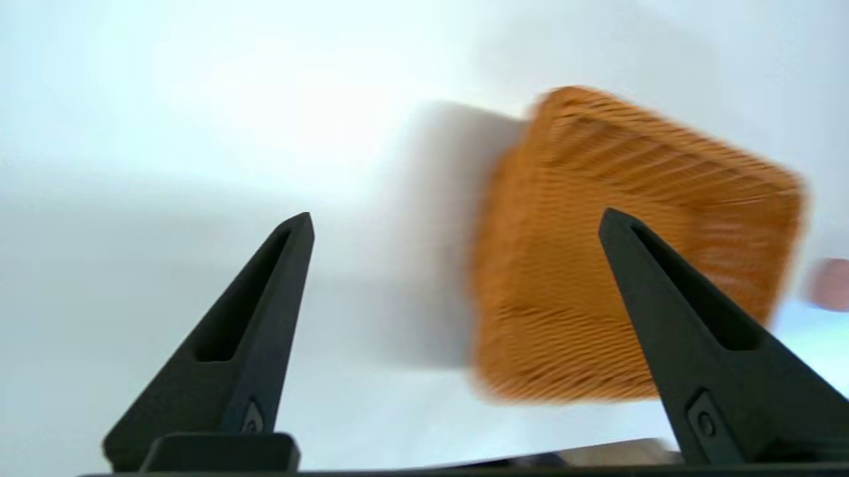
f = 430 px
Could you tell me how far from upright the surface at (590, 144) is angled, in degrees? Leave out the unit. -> 15
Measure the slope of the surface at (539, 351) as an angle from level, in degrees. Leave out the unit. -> 69
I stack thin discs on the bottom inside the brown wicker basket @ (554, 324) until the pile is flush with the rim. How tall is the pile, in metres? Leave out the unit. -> 0.081
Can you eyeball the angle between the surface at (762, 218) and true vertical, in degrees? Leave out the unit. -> 6
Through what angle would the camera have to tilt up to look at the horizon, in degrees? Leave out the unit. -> 66
